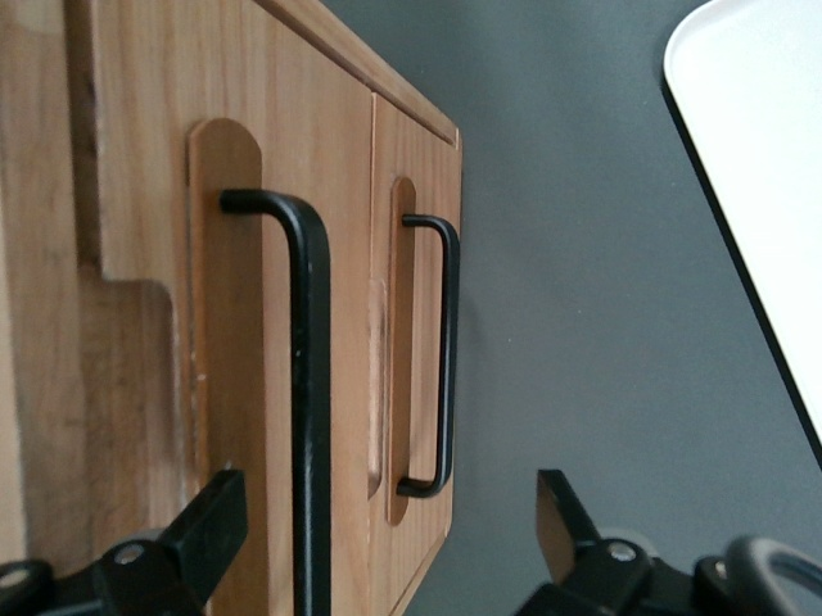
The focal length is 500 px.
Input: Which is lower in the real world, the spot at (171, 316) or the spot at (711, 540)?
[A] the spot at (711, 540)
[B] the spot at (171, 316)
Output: [A]
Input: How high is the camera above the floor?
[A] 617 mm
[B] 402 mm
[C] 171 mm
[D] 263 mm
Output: [B]
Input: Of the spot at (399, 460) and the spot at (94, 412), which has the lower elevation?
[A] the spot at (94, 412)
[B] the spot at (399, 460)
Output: [B]
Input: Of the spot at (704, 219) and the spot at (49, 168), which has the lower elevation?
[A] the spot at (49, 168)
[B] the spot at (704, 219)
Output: [B]
